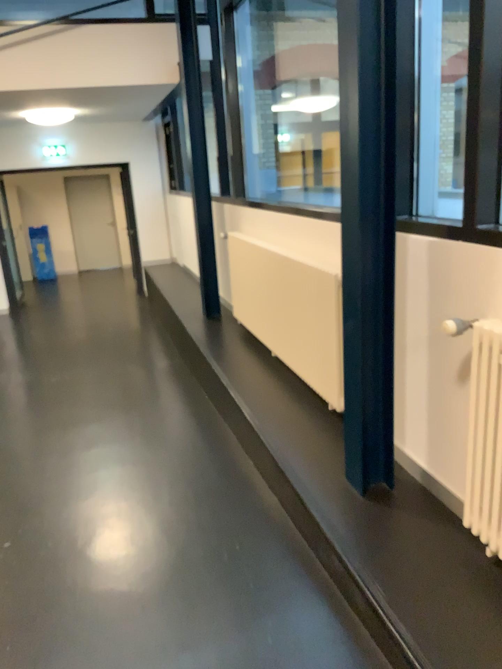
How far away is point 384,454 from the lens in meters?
2.44

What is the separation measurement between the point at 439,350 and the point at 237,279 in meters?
2.69

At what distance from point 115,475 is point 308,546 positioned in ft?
4.39

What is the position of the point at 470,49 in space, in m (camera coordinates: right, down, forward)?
(0.71, -0.90, 1.82)

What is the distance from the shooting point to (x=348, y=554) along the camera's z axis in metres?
2.05

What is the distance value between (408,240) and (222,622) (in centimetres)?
161

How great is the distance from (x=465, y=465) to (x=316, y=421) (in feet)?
4.13

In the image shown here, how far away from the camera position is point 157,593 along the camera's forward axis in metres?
2.18

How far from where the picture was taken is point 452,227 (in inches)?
81.5

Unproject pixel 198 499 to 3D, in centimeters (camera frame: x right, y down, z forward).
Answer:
(-26, 88, 288)

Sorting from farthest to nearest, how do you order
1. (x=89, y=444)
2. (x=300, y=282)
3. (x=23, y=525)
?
1. (x=89, y=444)
2. (x=300, y=282)
3. (x=23, y=525)

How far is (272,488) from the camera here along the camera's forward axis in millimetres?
2900

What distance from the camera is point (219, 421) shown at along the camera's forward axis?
396cm

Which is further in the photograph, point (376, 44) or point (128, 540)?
point (128, 540)

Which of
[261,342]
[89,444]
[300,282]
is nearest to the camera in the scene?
[300,282]

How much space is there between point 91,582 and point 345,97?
6.96ft

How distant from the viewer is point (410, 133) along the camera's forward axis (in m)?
2.43

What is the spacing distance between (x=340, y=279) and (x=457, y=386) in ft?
2.00

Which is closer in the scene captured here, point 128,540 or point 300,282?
point 128,540

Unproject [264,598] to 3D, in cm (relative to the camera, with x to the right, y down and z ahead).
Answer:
(5, 101, 210)

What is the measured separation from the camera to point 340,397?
106 inches

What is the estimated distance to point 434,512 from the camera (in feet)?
7.31
